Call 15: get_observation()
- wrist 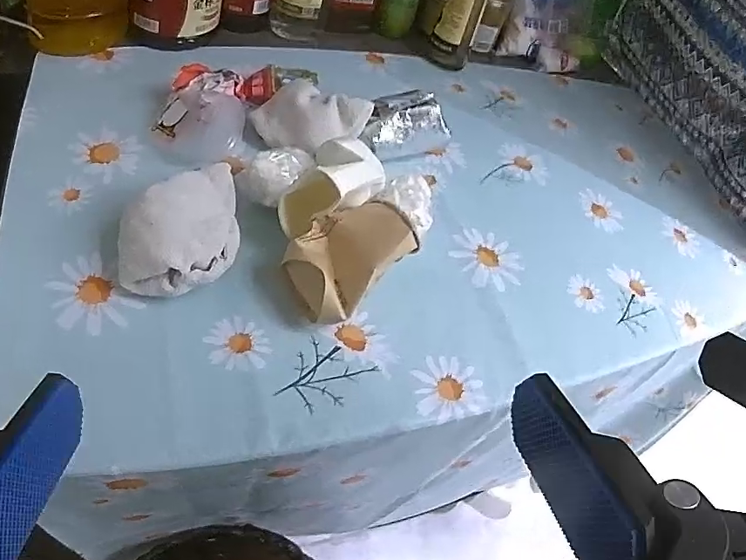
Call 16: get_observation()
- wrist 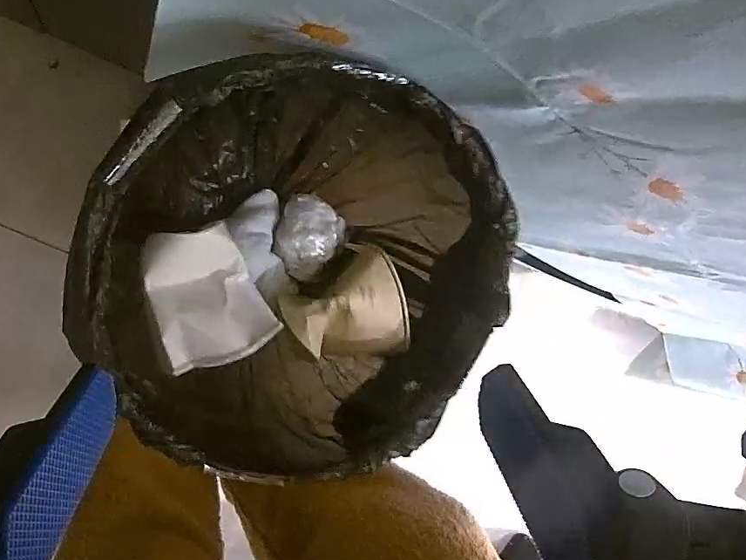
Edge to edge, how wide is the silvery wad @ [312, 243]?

Around 0.052 meters.

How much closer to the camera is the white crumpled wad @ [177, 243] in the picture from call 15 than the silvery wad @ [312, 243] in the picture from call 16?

0.054 meters.

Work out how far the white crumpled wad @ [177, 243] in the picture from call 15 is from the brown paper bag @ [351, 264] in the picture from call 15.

Around 0.108 meters.

